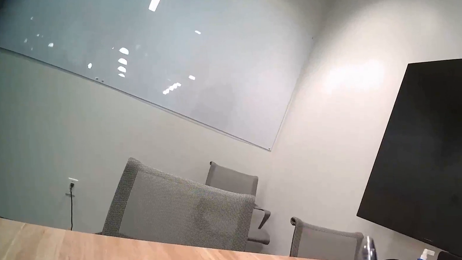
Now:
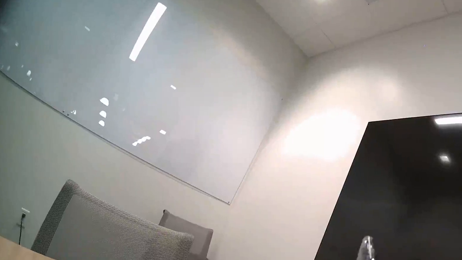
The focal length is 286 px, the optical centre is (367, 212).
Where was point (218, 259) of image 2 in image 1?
[265, 204]
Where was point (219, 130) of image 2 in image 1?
[252, 77]
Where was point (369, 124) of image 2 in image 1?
[409, 66]
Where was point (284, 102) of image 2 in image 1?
[315, 40]
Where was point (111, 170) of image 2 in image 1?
[153, 128]
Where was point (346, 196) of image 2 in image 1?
[388, 143]
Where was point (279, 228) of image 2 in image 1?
[321, 175]
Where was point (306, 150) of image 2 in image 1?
[342, 93]
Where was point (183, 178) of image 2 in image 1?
[223, 129]
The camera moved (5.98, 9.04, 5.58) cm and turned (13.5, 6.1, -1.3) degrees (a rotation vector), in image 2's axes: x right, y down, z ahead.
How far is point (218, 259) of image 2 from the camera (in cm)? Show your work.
Same point in image 1: (265, 204)
Lens distortion: too large to triangulate
Estimated depth ~ 234.8 cm
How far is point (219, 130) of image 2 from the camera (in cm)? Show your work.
Same point in image 1: (252, 77)
Lens distortion: too large to triangulate
Estimated depth ~ 240.4 cm
